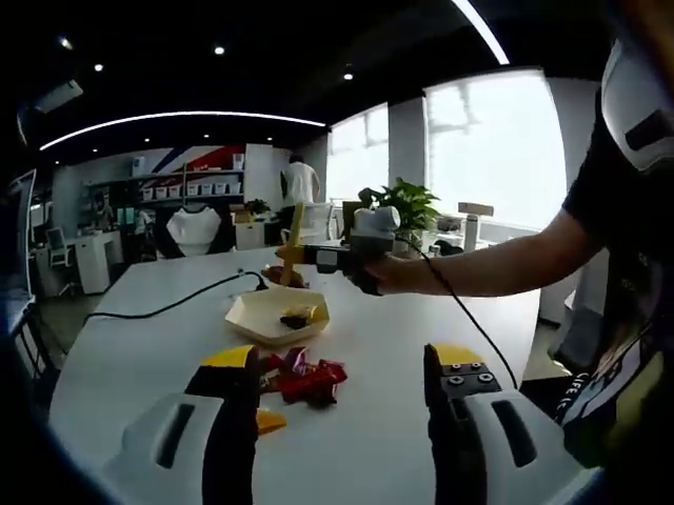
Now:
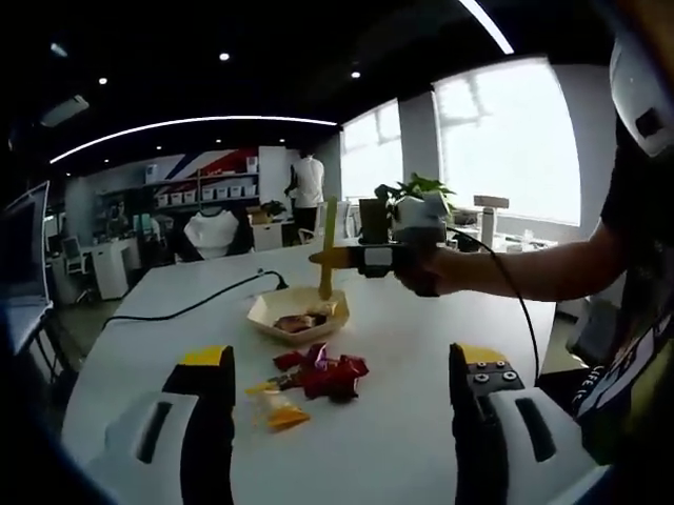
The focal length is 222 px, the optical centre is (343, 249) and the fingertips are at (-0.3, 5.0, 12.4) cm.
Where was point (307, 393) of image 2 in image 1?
[285, 398]
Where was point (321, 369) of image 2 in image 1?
[299, 374]
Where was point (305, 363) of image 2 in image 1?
[284, 367]
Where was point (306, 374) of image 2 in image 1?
[285, 378]
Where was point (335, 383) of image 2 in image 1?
[313, 389]
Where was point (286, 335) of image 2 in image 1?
[265, 337]
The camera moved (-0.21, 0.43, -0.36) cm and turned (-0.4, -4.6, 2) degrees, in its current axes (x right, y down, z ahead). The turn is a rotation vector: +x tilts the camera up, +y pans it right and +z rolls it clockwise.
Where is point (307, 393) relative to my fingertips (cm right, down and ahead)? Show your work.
Match in image 1: (285, 398)
Lens distortion: too large to triangulate
Depth by eye: about 23.0 cm
Right of the camera: about -4.4 cm
Down from the camera: about 17.7 cm
From the fingertips = (right, down, depth) - fingertips = (-4.4, 17.7, 23.0) - (-0.3, 5.0, 12.4) = (-4.1, 12.7, 10.6) cm
Between the fingers? no
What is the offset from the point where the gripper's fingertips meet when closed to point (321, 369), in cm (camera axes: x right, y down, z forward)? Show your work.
Match in image 1: (299, 374)
Lens distortion: too large to triangulate
Depth by eye: about 25.9 cm
Right of the camera: about -2.8 cm
Down from the camera: about 15.7 cm
From the fingertips = (right, down, depth) - fingertips = (-2.8, 15.7, 25.9) - (-0.3, 5.0, 12.4) = (-2.5, 10.7, 13.5) cm
Between the fingers? no
